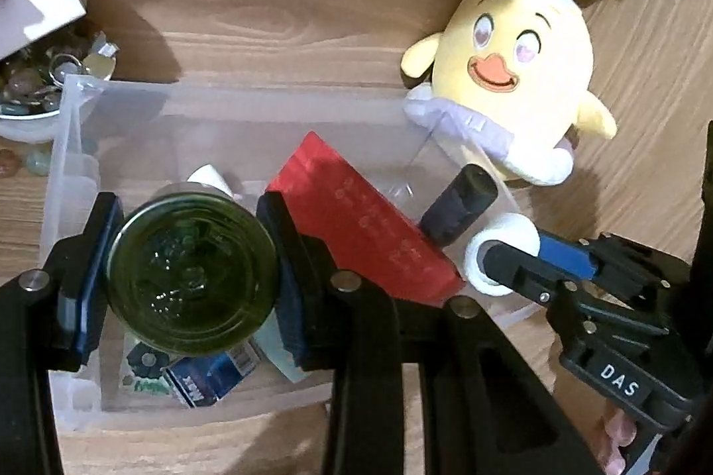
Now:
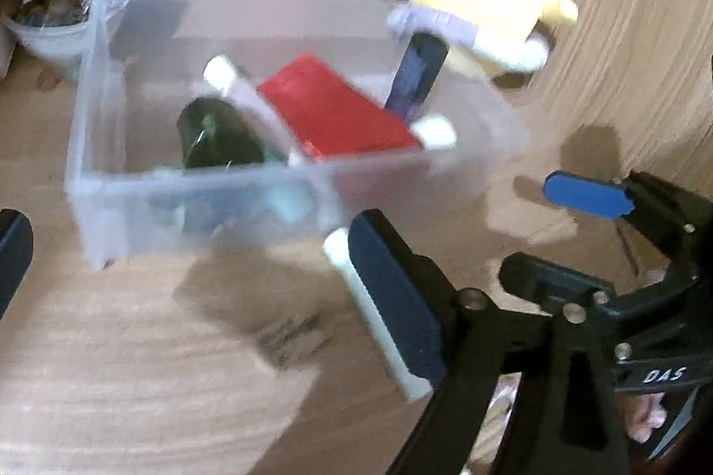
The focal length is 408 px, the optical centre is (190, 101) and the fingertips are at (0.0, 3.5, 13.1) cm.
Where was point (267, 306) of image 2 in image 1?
out of view
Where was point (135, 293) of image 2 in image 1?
[110, 460]
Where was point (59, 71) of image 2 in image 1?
[22, 154]
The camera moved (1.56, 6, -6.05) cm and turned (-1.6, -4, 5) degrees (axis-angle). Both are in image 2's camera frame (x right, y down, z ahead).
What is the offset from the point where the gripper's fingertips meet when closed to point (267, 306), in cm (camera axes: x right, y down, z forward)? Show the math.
Match in image 1: out of view, so can't triangulate
Depth ≈ 18.9 cm
Right of the camera ≈ 4.0 cm
Down from the camera ≈ 10.6 cm
Offset = (right, down, depth) - fingertips = (4.0, 10.6, 18.9) - (0.0, 3.5, 13.1) = (4.0, 7.1, 5.8) cm
Would closing now pinch that exact spot? no
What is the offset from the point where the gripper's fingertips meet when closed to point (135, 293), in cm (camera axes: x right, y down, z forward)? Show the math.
Match in image 1: (110, 460)
Lens distortion: too large to triangulate
Depth ≈ 19.3 cm
Right of the camera ≈ -2.9 cm
Down from the camera ≈ 9.9 cm
Offset = (right, down, depth) - fingertips = (-2.9, 9.9, 19.3) - (0.0, 3.5, 13.1) = (-2.9, 6.4, 6.2) cm
Would closing now pinch that exact spot? no
